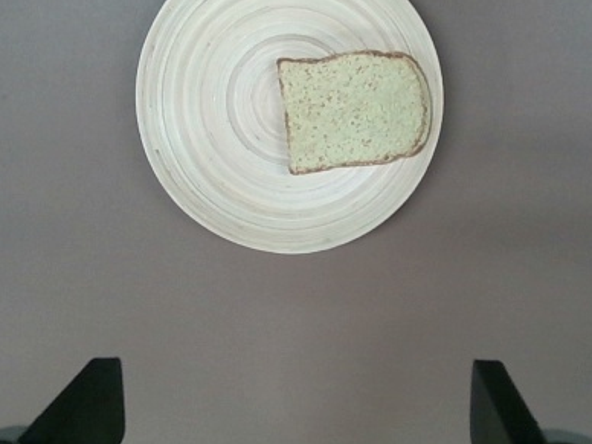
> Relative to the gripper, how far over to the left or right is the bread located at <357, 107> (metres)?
Right by 0.032 metres.
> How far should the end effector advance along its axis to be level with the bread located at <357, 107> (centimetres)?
42.1 centimetres.
